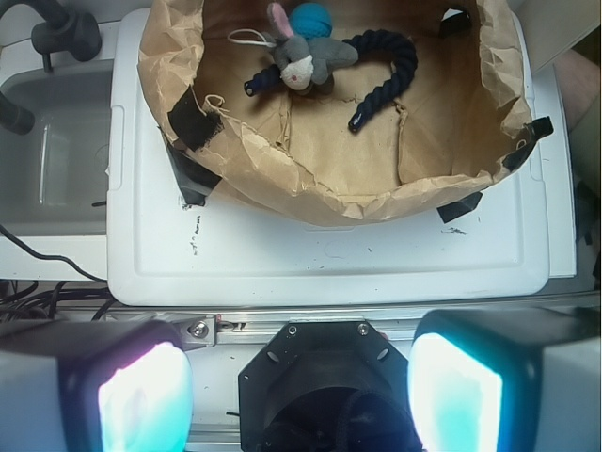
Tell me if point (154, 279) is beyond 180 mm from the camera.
Yes
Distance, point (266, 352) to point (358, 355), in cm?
7.6 cm
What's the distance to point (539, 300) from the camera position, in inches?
10.7 in
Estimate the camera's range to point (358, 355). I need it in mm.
249 mm
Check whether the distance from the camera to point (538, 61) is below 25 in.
Yes
